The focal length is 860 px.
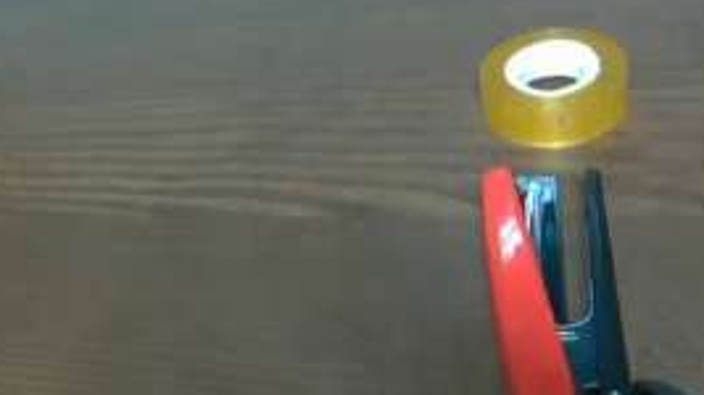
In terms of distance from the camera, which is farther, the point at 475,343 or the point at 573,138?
the point at 573,138

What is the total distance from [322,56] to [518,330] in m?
0.197

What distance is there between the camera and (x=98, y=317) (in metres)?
0.320

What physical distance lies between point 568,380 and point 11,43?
37.4 cm

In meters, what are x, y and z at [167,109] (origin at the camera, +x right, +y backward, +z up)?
(-0.090, -0.409, 0.043)

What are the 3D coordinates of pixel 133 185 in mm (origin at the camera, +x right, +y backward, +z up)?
(-97, -371, 5)

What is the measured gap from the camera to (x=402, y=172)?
351 millimetres

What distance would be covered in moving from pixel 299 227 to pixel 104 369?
0.300 ft

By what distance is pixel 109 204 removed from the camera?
365 millimetres

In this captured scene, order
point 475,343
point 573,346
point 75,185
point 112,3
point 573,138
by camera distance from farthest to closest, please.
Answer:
point 112,3 → point 75,185 → point 573,138 → point 475,343 → point 573,346

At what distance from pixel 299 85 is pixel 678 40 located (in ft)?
0.533

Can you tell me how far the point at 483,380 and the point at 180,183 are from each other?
15.7 centimetres

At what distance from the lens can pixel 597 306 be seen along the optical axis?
281 millimetres

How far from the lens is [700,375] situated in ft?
0.893

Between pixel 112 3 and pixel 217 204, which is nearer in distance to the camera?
pixel 217 204

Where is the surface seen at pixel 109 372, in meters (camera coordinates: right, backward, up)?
(-0.087, -0.301, -0.062)

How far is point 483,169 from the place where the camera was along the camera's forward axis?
34.6 cm

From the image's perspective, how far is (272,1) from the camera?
46.4 cm

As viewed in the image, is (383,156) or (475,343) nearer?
(475,343)

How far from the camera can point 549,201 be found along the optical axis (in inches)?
12.49

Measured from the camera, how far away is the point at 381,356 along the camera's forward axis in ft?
0.954

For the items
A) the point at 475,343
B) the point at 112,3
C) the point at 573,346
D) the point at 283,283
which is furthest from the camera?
the point at 112,3

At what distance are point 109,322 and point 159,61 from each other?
0.171 meters
